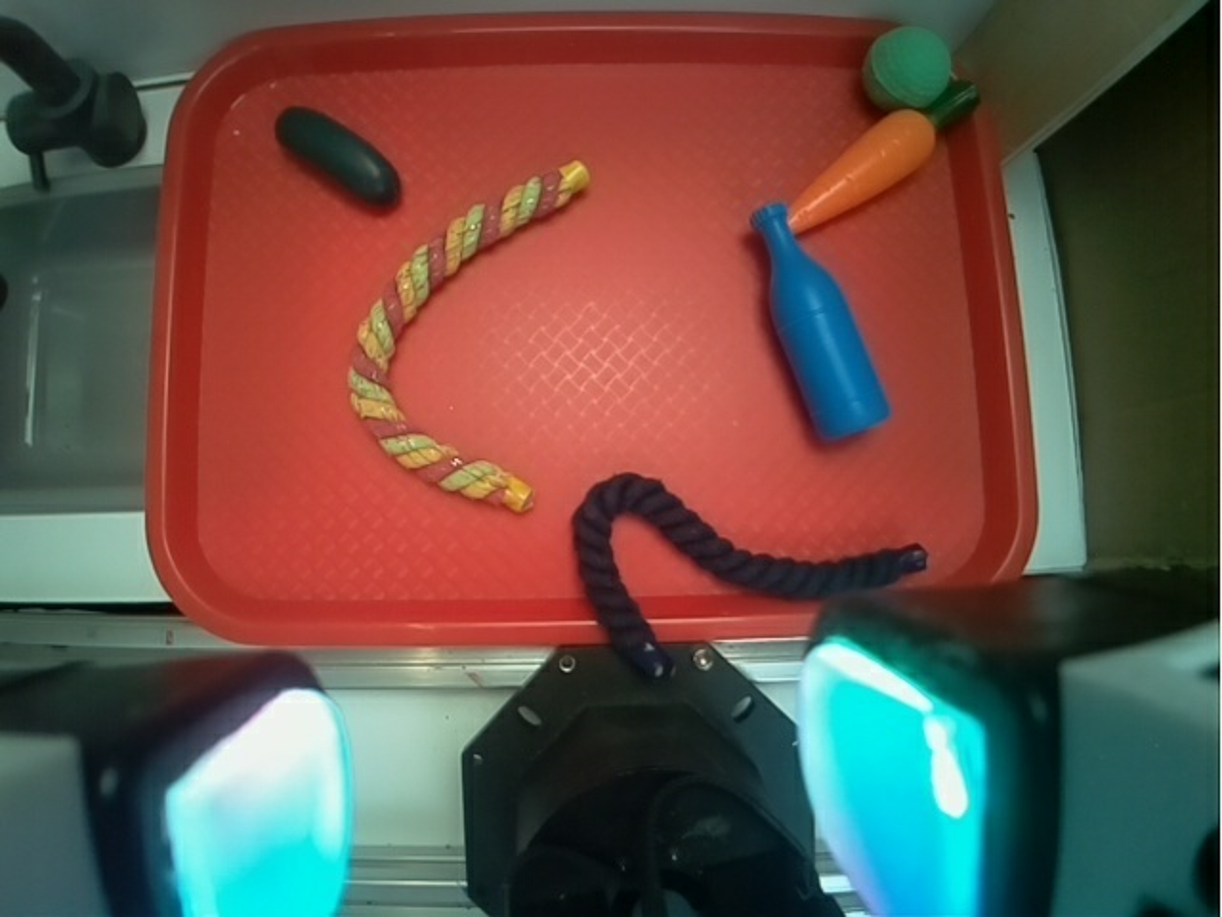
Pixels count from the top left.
Width across the orange toy carrot, please. Answer: Approx. 28 millimeters
how far is it the red tray at (212,533) to the green ball at (905,65) Answer: Approx. 378 millimeters
What's the depth to the orange toy carrot? Answer: Approx. 277 millimeters
